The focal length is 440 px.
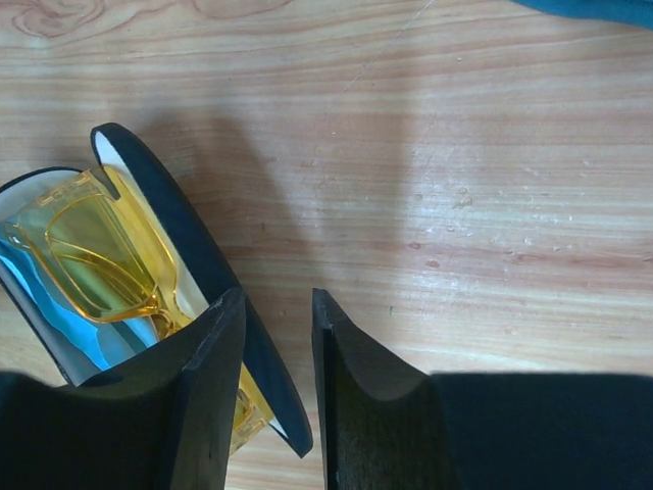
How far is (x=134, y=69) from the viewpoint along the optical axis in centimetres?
18.4

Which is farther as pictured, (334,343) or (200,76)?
(200,76)

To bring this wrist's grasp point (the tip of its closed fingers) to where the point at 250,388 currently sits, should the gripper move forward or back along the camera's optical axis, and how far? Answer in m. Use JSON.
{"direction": "forward", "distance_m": 0.021}

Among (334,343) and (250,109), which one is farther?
(250,109)

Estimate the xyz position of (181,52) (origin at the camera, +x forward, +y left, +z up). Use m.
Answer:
(0.179, 0.061, 0.081)

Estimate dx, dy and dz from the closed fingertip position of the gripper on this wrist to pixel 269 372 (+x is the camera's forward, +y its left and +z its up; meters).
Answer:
(0.019, 0.005, -0.030)

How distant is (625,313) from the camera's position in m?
0.190

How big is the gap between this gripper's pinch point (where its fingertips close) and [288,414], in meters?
0.053

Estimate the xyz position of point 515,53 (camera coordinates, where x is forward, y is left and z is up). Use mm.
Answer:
(164, -69, 70)

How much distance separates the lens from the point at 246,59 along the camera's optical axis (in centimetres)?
17.7

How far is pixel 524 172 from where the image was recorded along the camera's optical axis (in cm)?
17.7

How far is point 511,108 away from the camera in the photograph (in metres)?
0.170

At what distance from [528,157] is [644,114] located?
0.040 m

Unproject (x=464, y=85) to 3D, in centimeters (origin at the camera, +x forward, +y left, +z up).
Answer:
(17.0, -5.2, 6.1)

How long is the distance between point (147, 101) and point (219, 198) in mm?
53

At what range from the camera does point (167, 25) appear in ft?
0.577

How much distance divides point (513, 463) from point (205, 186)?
0.185 meters

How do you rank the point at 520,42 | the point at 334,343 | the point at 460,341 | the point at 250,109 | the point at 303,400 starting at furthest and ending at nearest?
the point at 303,400 > the point at 460,341 > the point at 250,109 > the point at 520,42 > the point at 334,343

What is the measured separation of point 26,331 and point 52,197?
10.8cm

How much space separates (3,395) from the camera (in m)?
0.031

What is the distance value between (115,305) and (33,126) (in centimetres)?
9.7

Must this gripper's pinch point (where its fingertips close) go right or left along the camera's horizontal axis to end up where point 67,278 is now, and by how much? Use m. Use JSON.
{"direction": "left", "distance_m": 0.094}

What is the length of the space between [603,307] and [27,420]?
210mm

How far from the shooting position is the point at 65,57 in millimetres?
186

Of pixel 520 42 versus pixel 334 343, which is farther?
pixel 520 42

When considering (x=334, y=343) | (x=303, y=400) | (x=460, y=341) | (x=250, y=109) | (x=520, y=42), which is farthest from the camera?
(x=303, y=400)

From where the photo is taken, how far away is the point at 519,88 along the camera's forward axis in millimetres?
168
